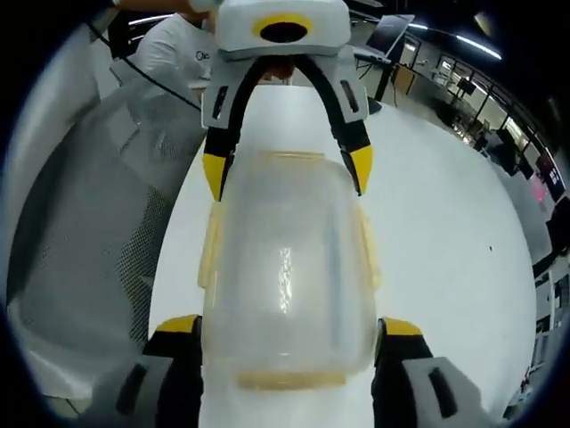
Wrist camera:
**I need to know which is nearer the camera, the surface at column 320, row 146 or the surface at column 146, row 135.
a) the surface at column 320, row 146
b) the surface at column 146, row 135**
b)

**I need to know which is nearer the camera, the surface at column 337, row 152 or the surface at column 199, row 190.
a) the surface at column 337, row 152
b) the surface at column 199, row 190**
b)

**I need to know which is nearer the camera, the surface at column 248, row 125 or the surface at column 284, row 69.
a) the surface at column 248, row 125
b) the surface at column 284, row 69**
b)

